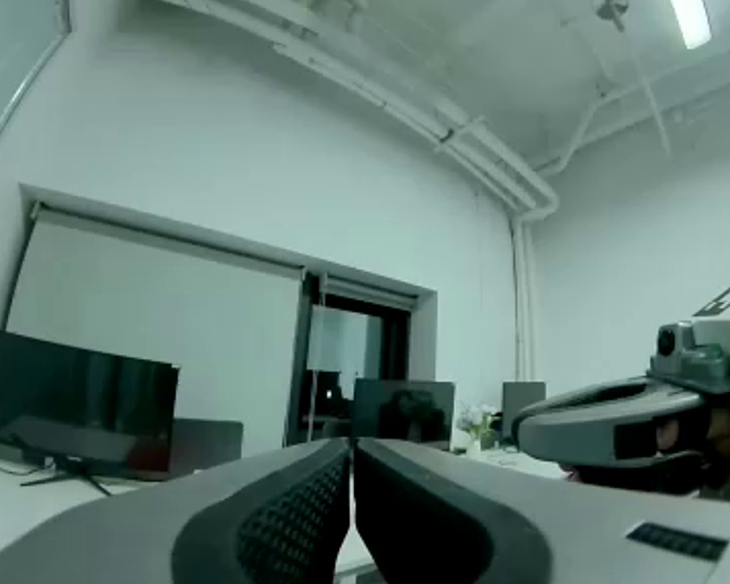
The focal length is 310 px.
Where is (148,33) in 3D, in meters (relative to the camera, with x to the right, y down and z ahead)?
(-1.159, -1.430, 1.151)

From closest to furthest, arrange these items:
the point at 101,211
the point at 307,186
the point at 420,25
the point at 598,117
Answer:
the point at 101,211
the point at 307,186
the point at 420,25
the point at 598,117

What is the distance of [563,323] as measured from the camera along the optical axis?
8.515ft

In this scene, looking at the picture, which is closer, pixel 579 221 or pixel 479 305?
pixel 479 305

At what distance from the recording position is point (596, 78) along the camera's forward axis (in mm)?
2059

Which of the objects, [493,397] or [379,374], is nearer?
[379,374]

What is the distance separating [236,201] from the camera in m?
1.341

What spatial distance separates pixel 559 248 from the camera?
9.064 feet

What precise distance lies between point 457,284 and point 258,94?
1.810 meters

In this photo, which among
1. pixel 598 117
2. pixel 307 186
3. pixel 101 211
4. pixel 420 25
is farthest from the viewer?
pixel 598 117

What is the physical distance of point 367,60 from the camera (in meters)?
1.472

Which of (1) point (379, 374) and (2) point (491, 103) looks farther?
(2) point (491, 103)

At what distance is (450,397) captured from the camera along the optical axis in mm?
1618

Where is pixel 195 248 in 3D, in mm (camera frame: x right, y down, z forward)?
(-806, -212, 1335)

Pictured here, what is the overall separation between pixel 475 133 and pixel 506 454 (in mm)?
2206

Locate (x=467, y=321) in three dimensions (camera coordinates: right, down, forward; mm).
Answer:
(757, 218, 2223)

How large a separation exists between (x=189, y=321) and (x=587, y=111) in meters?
3.364

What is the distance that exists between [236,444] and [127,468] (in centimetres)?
41.9

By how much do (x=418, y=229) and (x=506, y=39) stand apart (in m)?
1.699

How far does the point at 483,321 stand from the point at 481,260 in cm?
51.9

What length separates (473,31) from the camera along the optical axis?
185.4 cm

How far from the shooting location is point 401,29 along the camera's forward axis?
1.858 metres

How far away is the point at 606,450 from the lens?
12.8 centimetres
